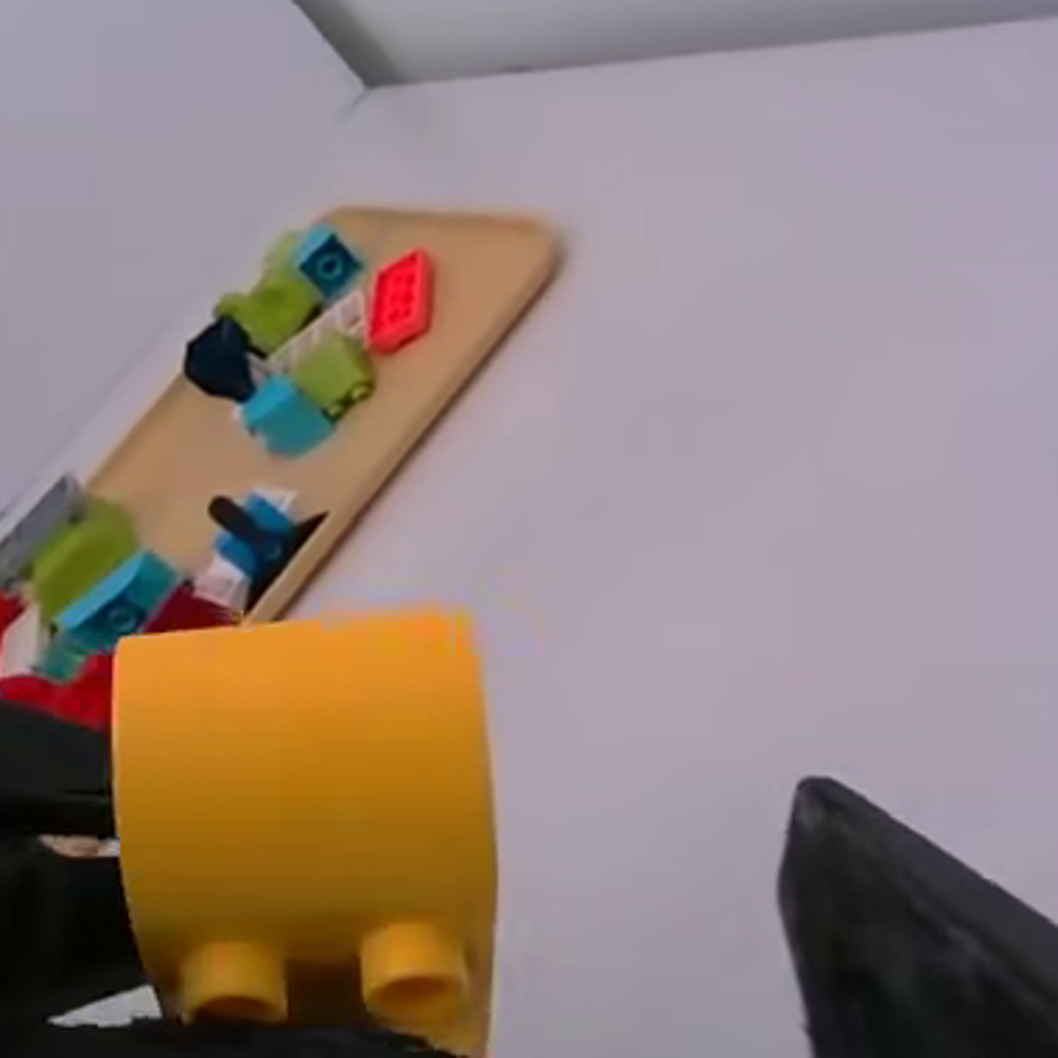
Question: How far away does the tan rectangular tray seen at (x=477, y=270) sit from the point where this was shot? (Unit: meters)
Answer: 0.566 meters

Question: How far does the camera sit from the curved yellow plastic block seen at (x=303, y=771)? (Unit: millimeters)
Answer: 92 millimeters

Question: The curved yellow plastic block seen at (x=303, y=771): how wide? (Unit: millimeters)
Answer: 31 millimeters

